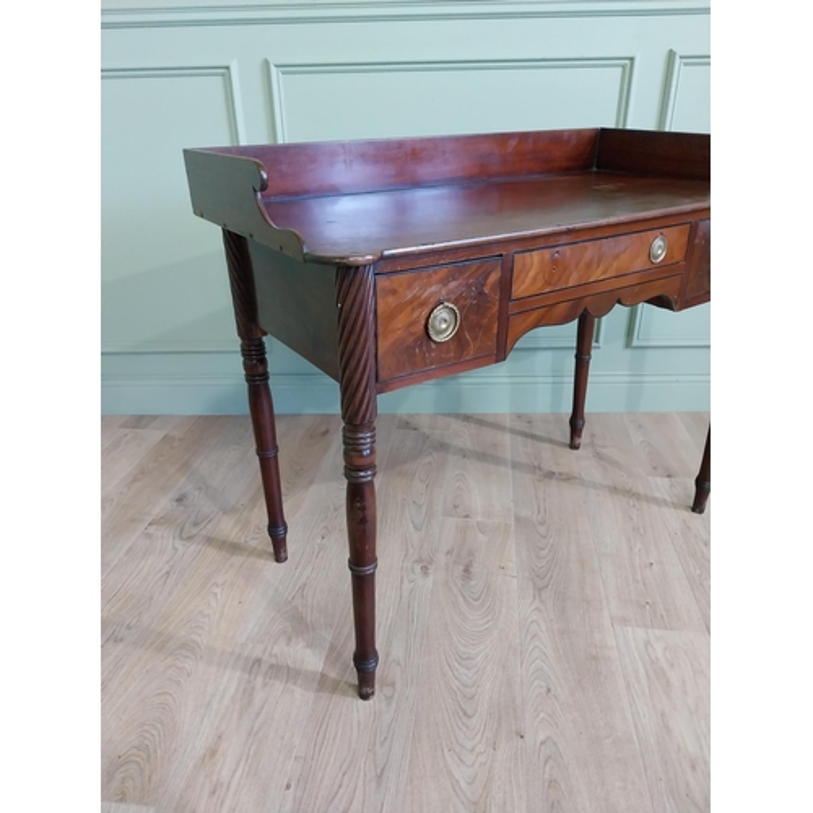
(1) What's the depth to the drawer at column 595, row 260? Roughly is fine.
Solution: 1.8 m
